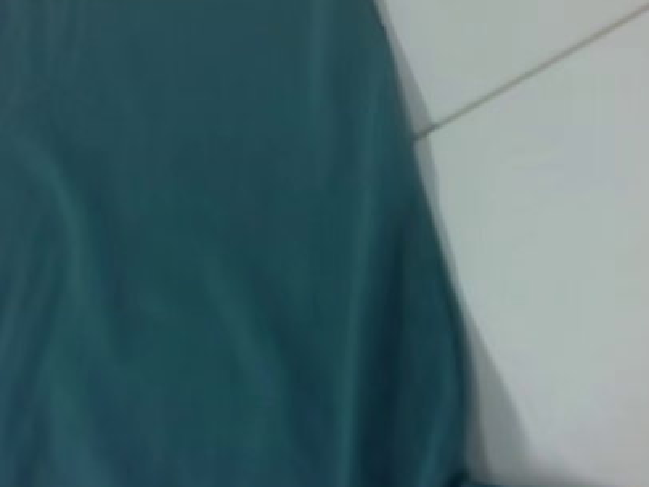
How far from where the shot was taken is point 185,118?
390 mm

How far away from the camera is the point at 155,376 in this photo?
32.8 centimetres

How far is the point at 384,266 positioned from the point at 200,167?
103 millimetres

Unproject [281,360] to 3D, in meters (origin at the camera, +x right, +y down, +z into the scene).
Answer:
(-0.013, 0.036, 0.301)

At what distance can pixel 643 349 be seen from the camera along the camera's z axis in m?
0.244

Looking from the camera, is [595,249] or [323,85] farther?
[323,85]

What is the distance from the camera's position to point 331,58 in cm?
35.9

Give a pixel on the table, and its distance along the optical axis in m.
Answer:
(628, 238), 0.261 m

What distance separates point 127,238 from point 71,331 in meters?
0.041

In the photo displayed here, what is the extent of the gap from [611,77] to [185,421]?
0.168 meters

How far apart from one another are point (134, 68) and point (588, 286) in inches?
9.57

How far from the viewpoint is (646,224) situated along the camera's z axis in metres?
0.261

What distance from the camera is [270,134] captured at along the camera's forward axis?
0.357 meters

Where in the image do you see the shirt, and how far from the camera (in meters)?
[116, 286], 0.362 meters

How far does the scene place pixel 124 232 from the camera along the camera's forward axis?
1.231 feet

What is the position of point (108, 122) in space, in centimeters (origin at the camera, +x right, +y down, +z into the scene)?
(-9.3, -5.2, 41.8)

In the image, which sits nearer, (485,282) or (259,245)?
(485,282)

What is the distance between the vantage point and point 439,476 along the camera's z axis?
254 millimetres

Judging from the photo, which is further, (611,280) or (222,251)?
(222,251)
